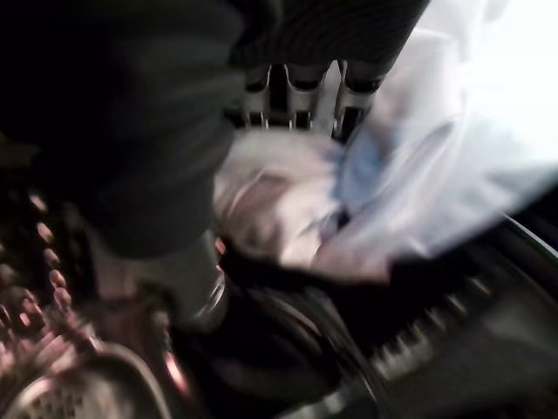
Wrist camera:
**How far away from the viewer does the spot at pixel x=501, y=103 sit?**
Roughly 13.1 centimeters.

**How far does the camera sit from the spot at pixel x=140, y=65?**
About 4.9 centimeters.

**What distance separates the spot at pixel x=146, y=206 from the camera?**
It's roughly 7.7 centimeters from the lens.

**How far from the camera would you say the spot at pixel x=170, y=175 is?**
Around 7.1 centimeters.

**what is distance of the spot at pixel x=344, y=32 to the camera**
6.2 centimeters.

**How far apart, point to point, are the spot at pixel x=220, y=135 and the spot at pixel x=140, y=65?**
Looks like 2.7 centimeters.

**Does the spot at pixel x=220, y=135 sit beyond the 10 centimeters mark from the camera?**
no

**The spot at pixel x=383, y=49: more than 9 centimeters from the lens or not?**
no

